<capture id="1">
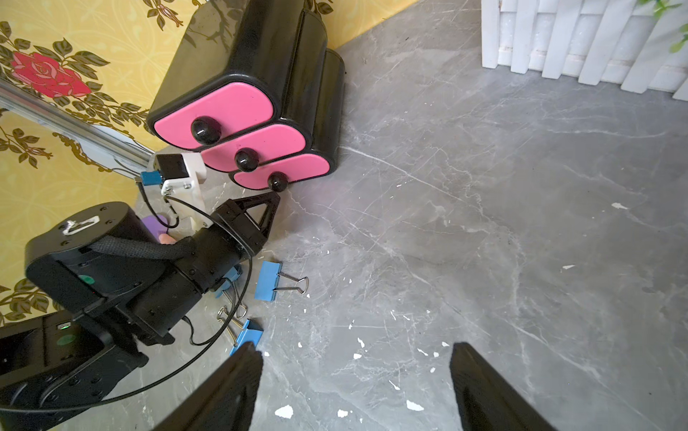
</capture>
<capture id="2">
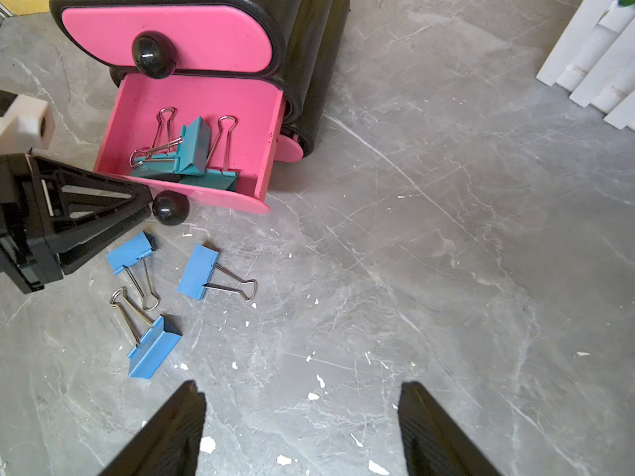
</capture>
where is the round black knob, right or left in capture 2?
Left.
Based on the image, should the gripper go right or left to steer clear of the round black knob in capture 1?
Right.
